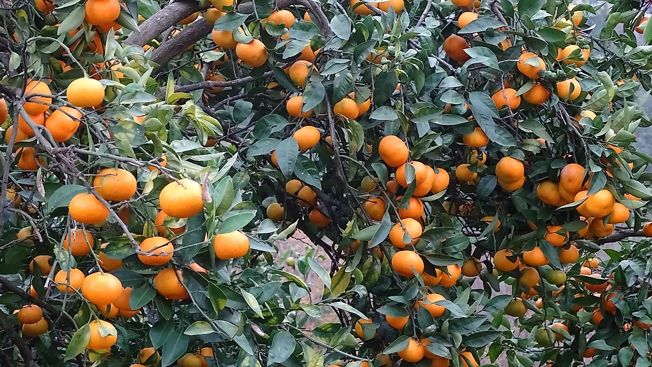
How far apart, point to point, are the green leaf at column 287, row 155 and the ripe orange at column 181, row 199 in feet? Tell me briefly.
Best guess: 1.6 feet.
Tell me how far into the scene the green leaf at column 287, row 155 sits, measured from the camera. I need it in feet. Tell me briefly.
5.5 feet, roughly.
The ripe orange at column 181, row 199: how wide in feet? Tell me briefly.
0.2 feet, roughly.
